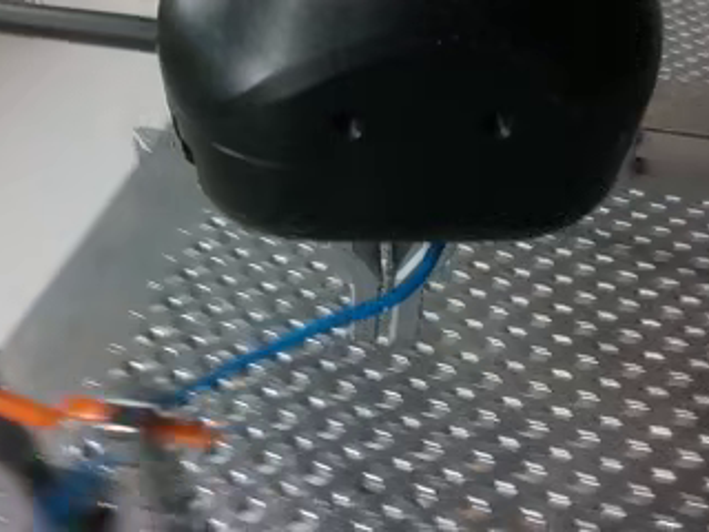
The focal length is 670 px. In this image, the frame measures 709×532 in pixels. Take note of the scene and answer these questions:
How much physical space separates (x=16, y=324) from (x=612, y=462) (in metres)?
0.26

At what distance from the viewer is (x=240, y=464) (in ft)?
0.84

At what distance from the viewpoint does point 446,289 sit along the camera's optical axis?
1.076 ft

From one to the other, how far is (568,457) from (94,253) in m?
0.24

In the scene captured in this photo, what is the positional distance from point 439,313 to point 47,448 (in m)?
0.18

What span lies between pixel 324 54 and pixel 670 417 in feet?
0.86

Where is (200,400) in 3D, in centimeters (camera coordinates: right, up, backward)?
(-6.4, -5.5, -27.5)

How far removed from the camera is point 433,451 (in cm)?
26.7

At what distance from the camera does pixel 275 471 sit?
0.26 metres

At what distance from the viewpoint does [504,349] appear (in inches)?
11.93

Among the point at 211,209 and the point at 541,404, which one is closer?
the point at 541,404

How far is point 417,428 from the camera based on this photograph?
273 millimetres

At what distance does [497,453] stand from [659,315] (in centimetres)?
11.4

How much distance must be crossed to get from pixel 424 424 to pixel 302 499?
0.06 meters

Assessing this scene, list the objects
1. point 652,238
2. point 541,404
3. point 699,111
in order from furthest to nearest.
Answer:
1. point 699,111
2. point 652,238
3. point 541,404

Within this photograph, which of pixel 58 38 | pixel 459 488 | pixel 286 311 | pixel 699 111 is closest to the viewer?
pixel 459 488

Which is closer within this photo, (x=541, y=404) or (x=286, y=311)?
(x=541, y=404)

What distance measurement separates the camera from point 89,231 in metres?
0.35

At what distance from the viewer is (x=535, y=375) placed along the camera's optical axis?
0.29 m

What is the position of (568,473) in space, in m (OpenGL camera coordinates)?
(0.082, -0.080, -0.261)

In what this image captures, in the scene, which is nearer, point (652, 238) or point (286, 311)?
point (286, 311)

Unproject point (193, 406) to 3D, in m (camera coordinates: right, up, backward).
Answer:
(-0.065, -0.057, -0.271)

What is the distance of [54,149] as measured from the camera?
1.354 ft
